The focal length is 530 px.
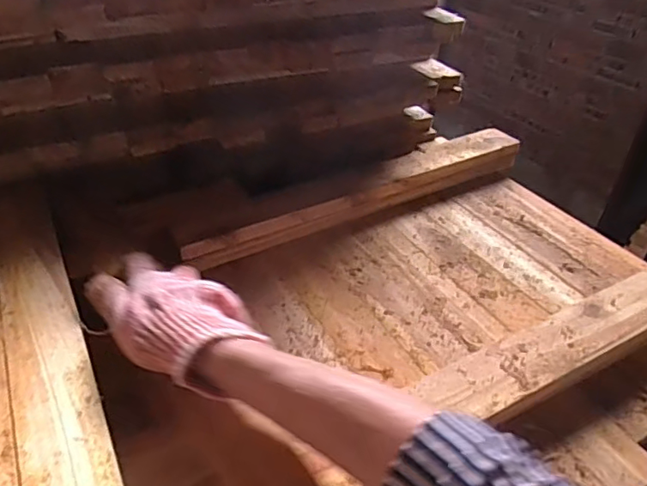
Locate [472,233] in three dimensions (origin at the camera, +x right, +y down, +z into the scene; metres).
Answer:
(0.177, -0.012, 0.638)

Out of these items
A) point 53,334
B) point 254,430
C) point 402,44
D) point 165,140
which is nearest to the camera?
point 254,430

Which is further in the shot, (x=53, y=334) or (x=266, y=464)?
(x=53, y=334)

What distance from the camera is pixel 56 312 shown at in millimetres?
419

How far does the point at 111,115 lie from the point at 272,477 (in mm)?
420

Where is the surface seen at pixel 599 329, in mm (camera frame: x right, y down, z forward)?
(239, 75, 465)

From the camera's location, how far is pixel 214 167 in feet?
2.156

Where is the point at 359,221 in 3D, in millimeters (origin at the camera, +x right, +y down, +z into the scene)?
(43, -27, 650)

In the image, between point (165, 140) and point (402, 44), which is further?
point (402, 44)

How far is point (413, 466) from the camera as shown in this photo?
0.263m

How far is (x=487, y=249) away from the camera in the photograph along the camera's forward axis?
2.021 ft

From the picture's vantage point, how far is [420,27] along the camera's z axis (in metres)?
0.701

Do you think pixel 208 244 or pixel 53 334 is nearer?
pixel 53 334

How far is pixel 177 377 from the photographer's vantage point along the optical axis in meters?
0.334

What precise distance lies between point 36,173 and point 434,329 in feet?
1.474

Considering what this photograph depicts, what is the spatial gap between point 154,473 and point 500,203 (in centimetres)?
51.7

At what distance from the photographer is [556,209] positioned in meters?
0.687

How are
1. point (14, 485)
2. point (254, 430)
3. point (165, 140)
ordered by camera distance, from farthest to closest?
point (165, 140) → point (254, 430) → point (14, 485)

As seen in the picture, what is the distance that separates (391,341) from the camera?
1.649ft

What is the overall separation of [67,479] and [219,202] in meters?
0.357

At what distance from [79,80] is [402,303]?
412mm

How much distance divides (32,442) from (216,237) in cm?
28.1

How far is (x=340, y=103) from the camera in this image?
0.697 metres
